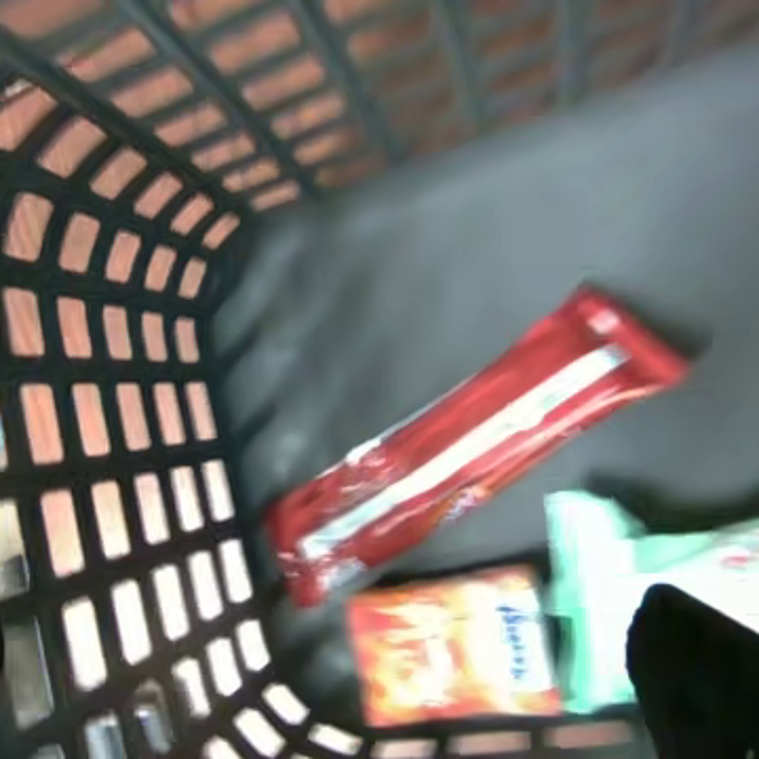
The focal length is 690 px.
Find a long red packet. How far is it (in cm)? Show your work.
Position in the image: (464, 441)
Edges: (274, 554), (643, 325)
Size in the image = √((643 - 274)² + (554 - 325)²) = 434 px
Physical size ≈ 17.3 cm
Depth = focal length · physical size / size in the image = 690 · 17.3 / 434 = 27.5 cm
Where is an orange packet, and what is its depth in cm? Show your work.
Position in the image: (452, 646)
Edges: (356, 670), (545, 636)
Size in the image = √((545 - 356)² + (670 - 636)²) = 192 px
Physical size ≈ 7.3 cm
Depth = focal length · physical size / size in the image = 690 · 7.3 / 192 = 26.2 cm
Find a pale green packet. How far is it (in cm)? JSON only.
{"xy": [749, 570], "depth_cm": 22.1}
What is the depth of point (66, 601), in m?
0.209
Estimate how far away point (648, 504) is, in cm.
26.2
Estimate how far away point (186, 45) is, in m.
0.190
